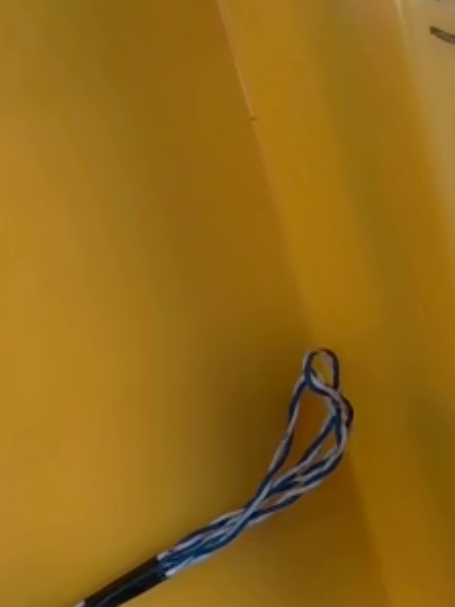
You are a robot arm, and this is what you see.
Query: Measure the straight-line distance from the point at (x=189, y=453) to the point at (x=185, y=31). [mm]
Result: 92 millimetres
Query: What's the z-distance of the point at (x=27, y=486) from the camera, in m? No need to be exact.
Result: 0.17 metres
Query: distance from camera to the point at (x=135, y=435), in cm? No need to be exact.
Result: 18 centimetres
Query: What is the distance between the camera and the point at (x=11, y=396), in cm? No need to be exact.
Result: 17 centimetres
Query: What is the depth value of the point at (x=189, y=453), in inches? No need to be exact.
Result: 7 inches
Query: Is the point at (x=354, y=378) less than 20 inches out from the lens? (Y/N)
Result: Y
